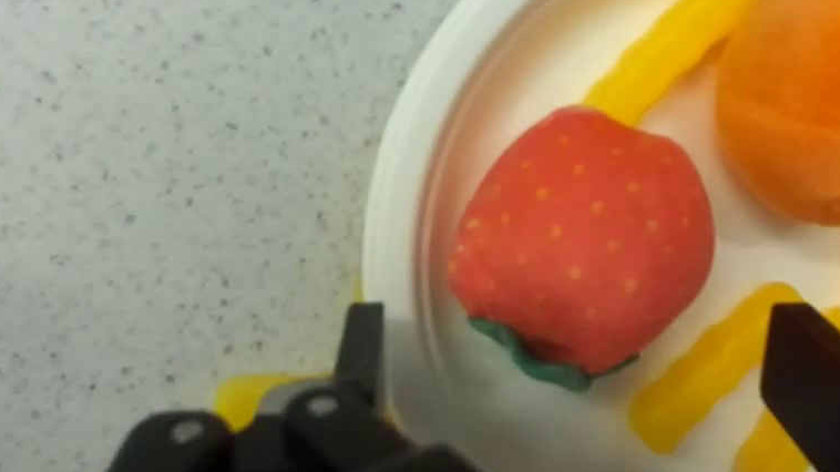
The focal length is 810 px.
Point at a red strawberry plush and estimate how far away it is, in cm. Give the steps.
Pixel: (582, 256)
Opposite edges: (489, 335), (678, 146)
Size in pixels = sqrt((678 - 489)^2 + (335 - 146)^2) = 267 px
Physical size: about 5.3 cm
Depth = focal length * physical size / size in pixels = 810 * 5.3 / 267 = 16.1 cm
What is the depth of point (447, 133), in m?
0.175
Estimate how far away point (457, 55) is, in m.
0.172
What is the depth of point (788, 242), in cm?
20.5
